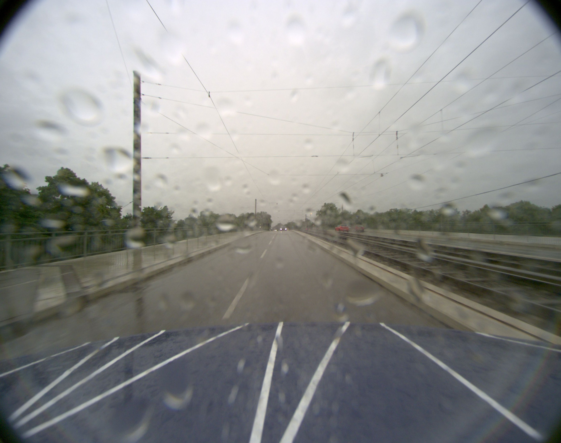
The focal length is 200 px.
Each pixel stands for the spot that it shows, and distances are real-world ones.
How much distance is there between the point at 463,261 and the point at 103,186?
6833 centimetres

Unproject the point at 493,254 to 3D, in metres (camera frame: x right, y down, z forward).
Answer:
(9.55, 1.38, 8.87)

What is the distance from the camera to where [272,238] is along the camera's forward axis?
863 inches

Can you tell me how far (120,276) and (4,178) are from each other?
1137 inches

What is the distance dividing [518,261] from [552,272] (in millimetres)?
955

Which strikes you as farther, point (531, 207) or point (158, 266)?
point (531, 207)

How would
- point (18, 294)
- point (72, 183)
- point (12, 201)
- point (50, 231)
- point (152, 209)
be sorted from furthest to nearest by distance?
1. point (152, 209)
2. point (72, 183)
3. point (50, 231)
4. point (12, 201)
5. point (18, 294)

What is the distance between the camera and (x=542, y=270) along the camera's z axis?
622 centimetres

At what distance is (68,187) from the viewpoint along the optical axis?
30.8 metres

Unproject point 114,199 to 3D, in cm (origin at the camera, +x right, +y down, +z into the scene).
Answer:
(-4286, -616, 5064)

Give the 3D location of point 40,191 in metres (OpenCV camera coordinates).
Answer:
(-36.21, -4.84, 29.56)

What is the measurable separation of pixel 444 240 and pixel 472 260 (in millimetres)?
14525

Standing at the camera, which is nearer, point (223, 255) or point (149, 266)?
point (149, 266)

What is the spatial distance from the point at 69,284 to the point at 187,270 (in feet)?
10.3

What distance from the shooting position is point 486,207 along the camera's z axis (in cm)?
7079

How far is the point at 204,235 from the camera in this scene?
2260 cm

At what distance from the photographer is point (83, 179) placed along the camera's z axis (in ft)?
106

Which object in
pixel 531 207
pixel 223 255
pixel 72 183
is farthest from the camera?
pixel 531 207

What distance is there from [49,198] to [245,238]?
1204 inches

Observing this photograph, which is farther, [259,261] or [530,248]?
[530,248]

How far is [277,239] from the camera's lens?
19.4 meters

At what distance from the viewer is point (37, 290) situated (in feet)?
15.9

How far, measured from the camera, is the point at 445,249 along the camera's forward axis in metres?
10.1
